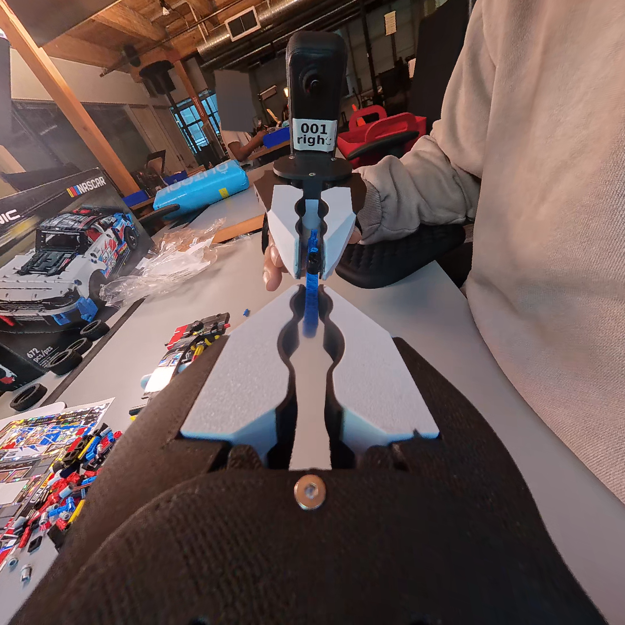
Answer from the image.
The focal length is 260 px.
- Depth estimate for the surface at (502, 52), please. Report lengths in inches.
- 8.1 inches
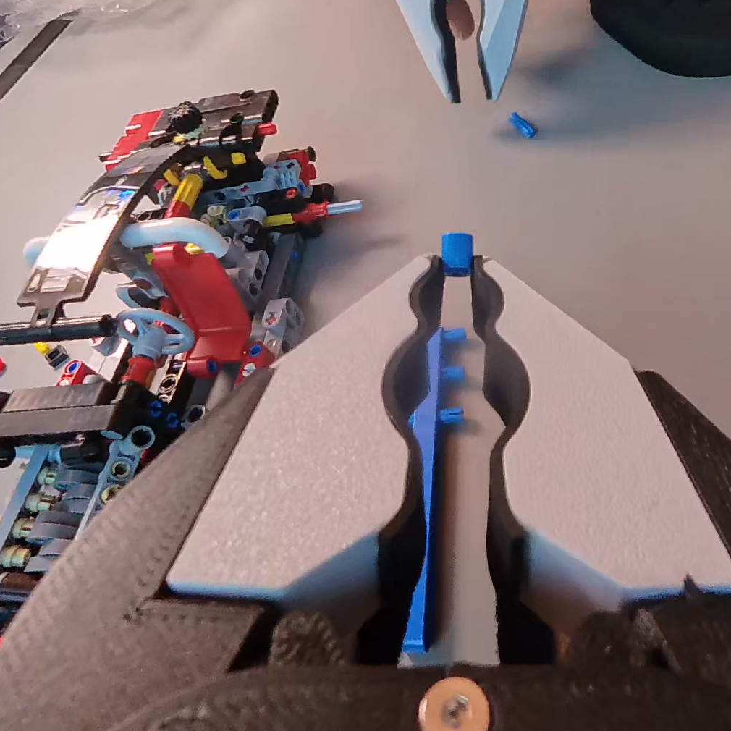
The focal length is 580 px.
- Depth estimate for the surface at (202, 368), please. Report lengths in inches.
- 8.4 inches
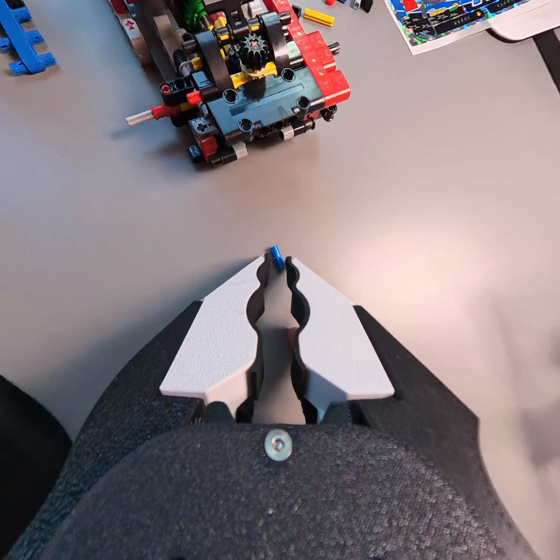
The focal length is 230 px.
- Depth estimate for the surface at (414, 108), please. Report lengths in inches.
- 7.3 inches
